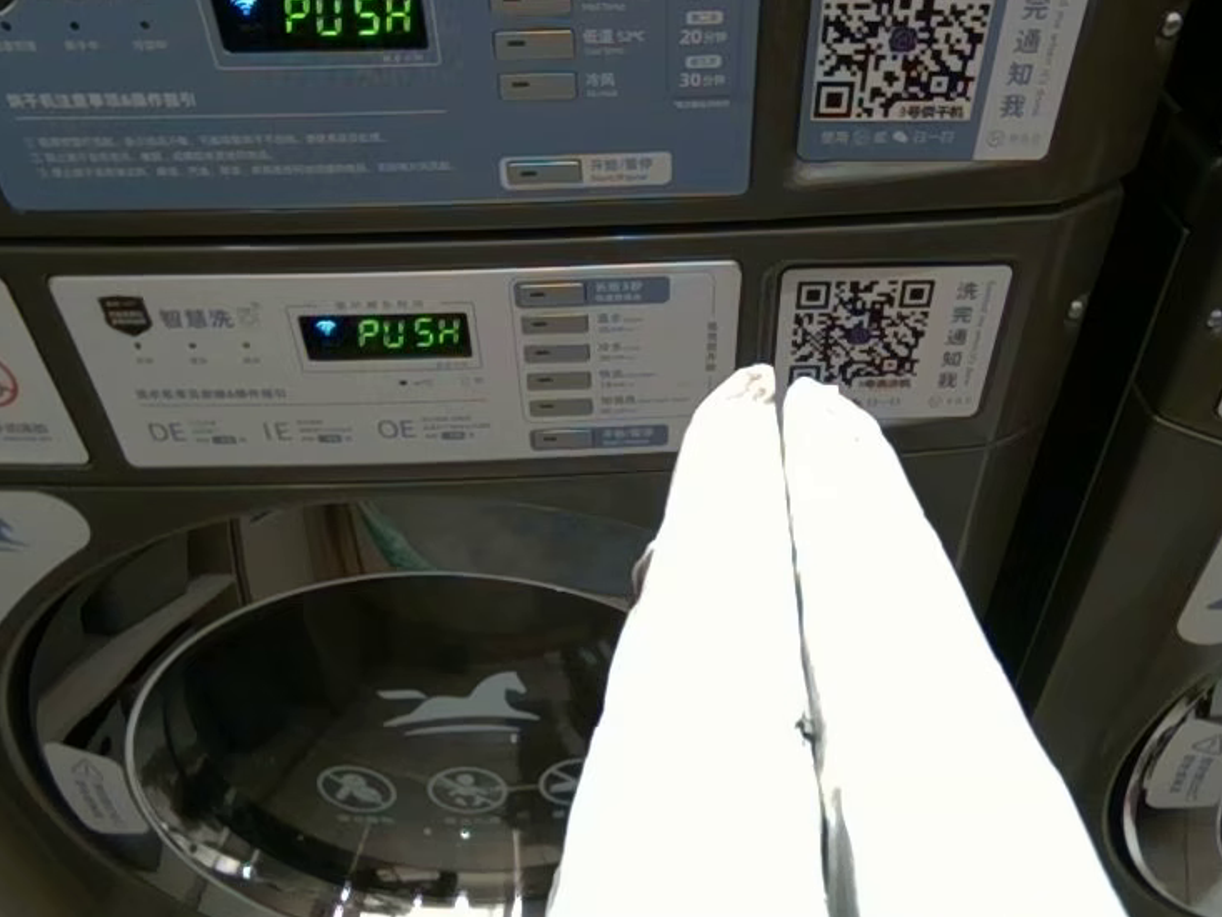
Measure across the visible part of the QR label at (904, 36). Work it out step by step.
Physical size ≈ 6.4 cm
Edges: (816, 35), (987, 38)
Size in the image = √((987 - 816)² + (38 - 35)²) = 171 px
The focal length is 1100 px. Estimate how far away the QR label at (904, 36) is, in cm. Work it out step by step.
Depth = focal length · physical size / size in the image = 1100 · 6.4 / 171 = 41.2 cm
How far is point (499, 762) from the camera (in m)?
0.742
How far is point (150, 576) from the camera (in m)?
0.587
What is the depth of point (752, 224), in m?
0.451
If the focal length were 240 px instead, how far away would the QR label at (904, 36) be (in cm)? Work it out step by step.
Depth = focal length · physical size / size in the image = 240 · 6.4 / 171 = 9.0 cm
